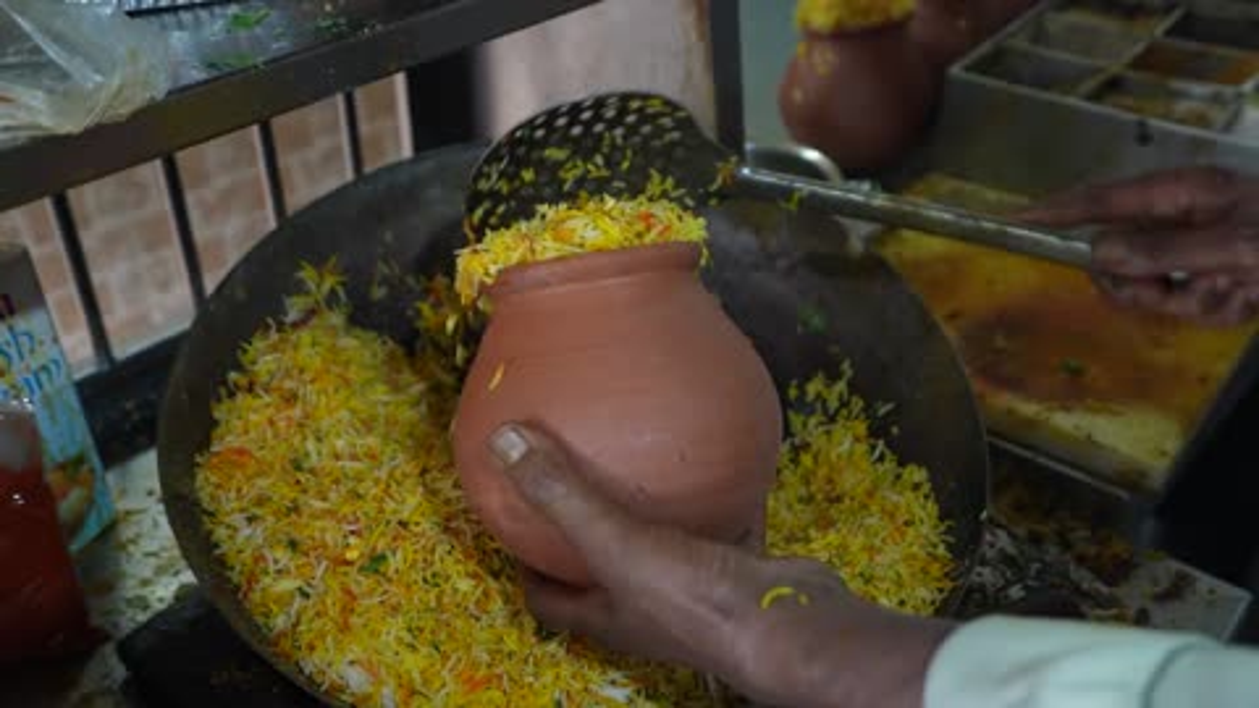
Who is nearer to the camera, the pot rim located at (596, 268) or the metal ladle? The pot rim.
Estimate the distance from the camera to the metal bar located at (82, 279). About 1.214 m.
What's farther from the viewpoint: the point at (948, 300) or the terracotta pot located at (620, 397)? The point at (948, 300).
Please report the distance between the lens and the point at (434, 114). About 1.375 m.
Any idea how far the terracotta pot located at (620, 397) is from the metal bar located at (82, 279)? About 0.517 m.
